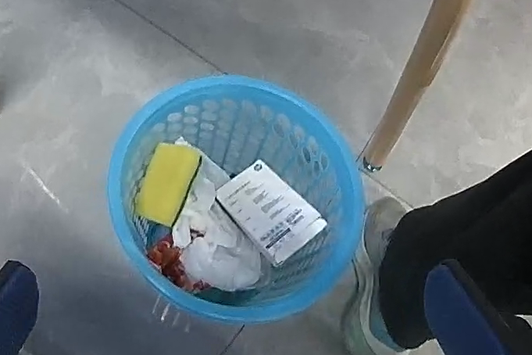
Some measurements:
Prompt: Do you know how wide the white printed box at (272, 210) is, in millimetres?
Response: 69mm, roughly.

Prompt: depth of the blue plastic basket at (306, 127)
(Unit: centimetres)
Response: Roughly 50.6cm.

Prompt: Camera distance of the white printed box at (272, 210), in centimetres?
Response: Roughly 49.1cm from the viewpoint.

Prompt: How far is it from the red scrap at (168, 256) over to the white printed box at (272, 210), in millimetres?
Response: That's roughly 125mm.

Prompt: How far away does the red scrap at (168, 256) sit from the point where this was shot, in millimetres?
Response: It's roughly 510mm from the lens.

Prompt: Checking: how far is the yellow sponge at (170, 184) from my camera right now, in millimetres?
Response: Its depth is about 483mm.

